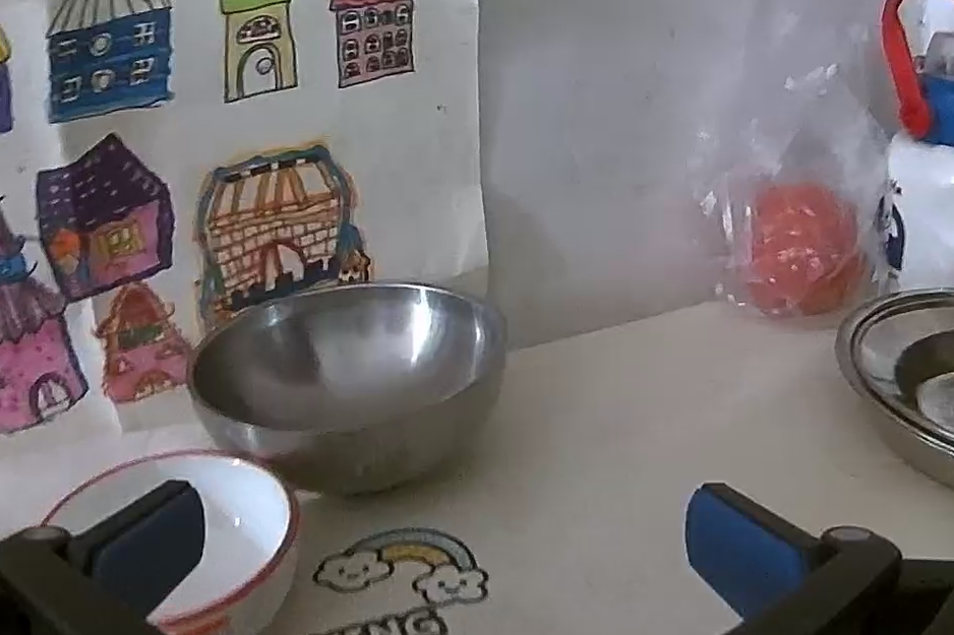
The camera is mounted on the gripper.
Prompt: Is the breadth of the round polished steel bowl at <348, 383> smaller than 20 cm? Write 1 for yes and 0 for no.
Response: 1

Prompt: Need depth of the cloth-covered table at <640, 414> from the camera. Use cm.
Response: approximately 31.8 cm

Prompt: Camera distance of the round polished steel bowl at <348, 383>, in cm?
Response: approximately 31.5 cm

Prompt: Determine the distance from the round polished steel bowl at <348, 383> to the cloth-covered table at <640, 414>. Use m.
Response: approximately 0.126 m

